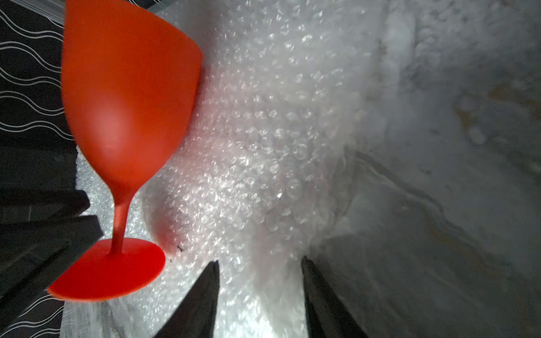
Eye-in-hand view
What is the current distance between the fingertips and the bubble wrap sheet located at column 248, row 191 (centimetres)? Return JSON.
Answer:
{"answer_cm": 4.5}
